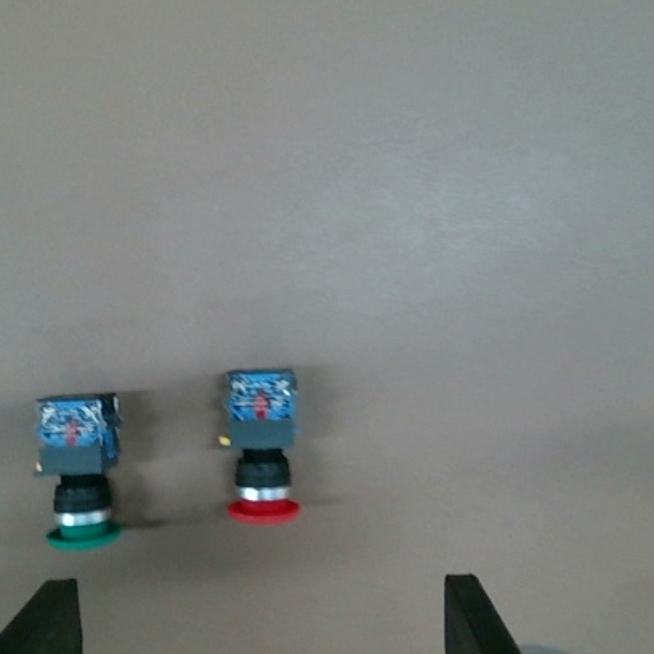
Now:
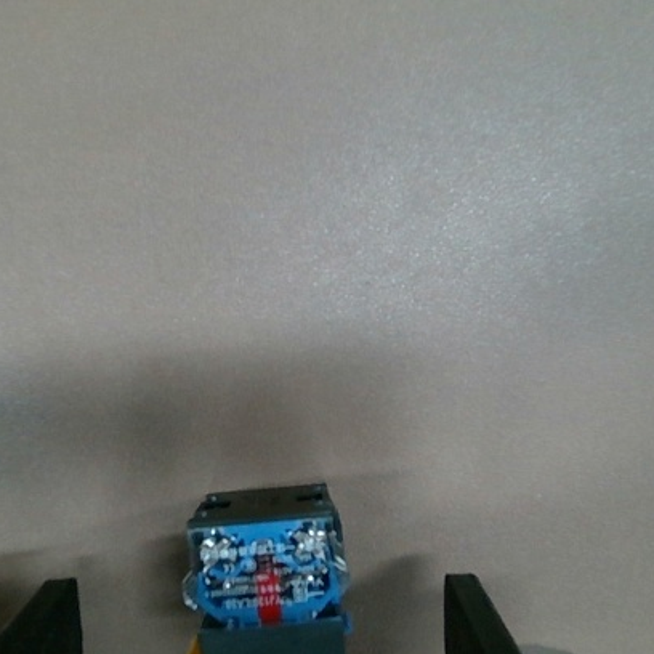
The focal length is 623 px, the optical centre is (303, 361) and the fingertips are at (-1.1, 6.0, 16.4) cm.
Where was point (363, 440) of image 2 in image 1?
[312, 347]
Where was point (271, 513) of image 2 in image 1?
[265, 372]
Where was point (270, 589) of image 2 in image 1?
[262, 403]
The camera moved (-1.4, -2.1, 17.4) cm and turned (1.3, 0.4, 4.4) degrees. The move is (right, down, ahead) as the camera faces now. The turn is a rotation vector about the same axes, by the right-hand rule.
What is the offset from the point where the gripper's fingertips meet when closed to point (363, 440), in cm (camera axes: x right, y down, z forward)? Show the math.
Match in image 1: (312, 347)
Lens distortion: small
With the camera's turn undone = (312, 347) rotated by (-1.3, -0.4, -4.4) degrees = (307, 361)
Parallax in y = 361 - 440 = -79 px
Pixels from centre = 361 - 361 = 0 px
Depth = (focal length × move down - pixels from centre × move ahead) / parallax = (623 × (-2.1) - 0 × 17.4) / (-79) = (-1308.3 - 0) / (-79) = -1308.3 / (-79) = 16.6 cm
Right of the camera = (x - centre x) × depth / focal length = (363 - 303) × 16.6 / 623 = 1.6 cm
Down from the camera = (y - centre y) × depth / focal length = (440 - 361) × 16.6 / 623 = 2.1 cm
Offset = (right, down, depth) - fingertips = (1.6, 2.1, 16.6) - (-1.1, 6.0, 16.4) = (2.7, -3.9, 0.2) cm
Between the fingers? no
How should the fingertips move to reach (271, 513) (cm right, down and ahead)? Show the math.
Match in image 1: (265, 372)
Lens distortion: small
With the camera's turn undone = (265, 372) rotated by (-1.3, -0.4, -4.4) degrees = (262, 389)
Parallax in y = 389 - 513 = -124 px
Pixels from centre = 389 - 361 = 28 px
Depth = (focal length × move down - pixels from centre × move ahead) / parallax = (623 × (-2.1) - 28 × 17.4) / (-124) = (-1308.3 - 487.2) / (-124) = -1795.5 / (-124) = 14.5 cm
Right of the camera = (x - centre x) × depth / focal length = (271 - 303) × 14.5 / 623 = -0.7 cm
Down from the camera = (y - centre y) × depth / focal length = (513 - 361) × 14.5 / 623 = 3.5 cm
Offset = (right, down, depth) - fingertips = (-0.7, 3.5, 14.5) - (-1.1, 6.0, 16.4) = (0.4, -2.5, -1.9) cm
Between the fingers? no
